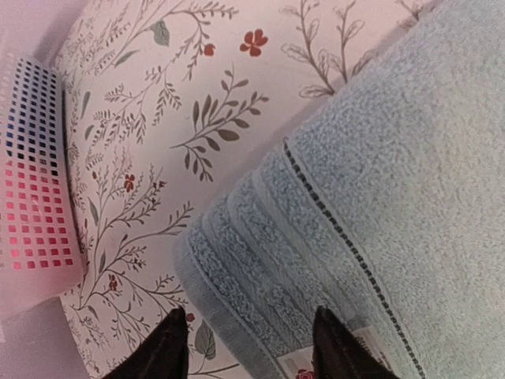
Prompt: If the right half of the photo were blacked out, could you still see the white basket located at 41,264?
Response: yes

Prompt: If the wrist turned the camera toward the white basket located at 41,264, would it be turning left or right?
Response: left

